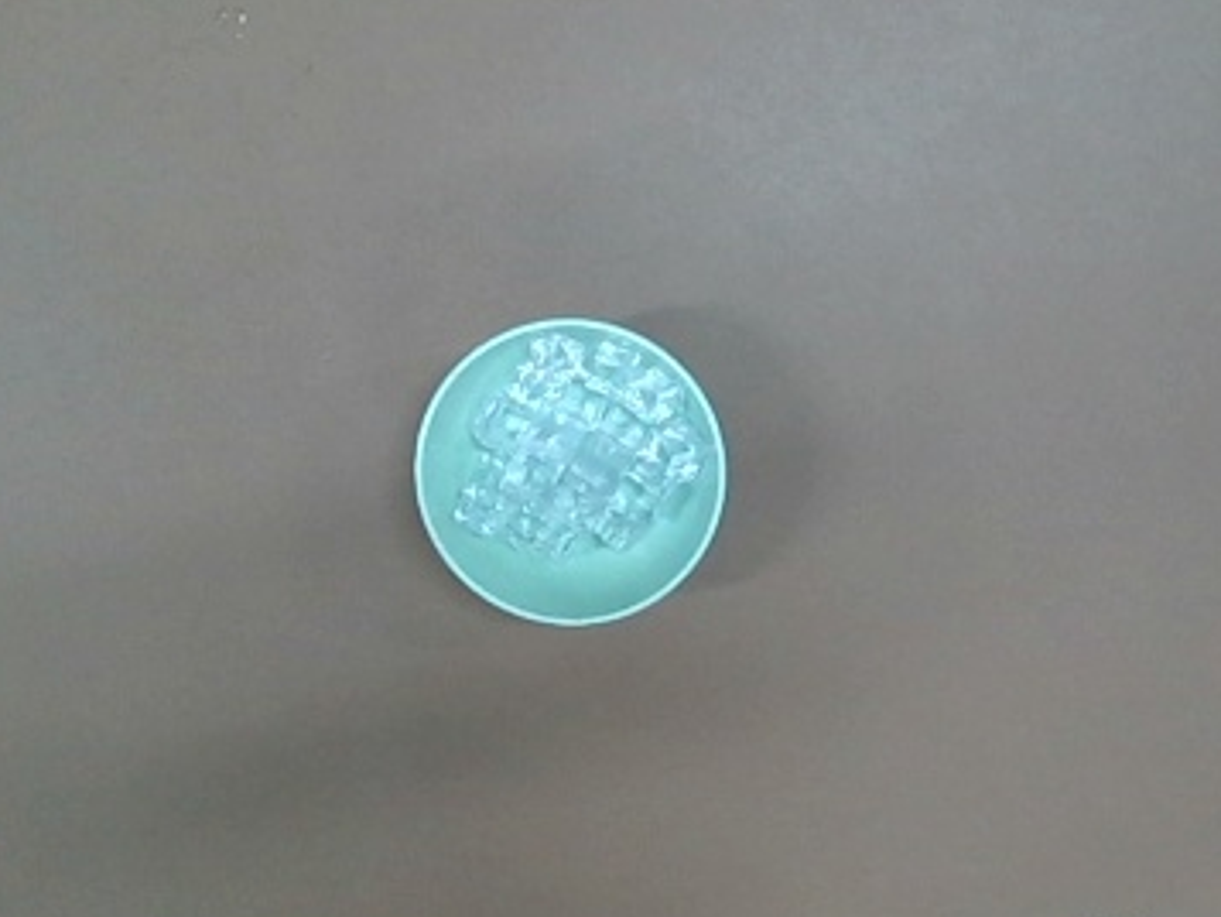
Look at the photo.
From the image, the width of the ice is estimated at 4.1 inches.
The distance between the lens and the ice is 23.6 inches.
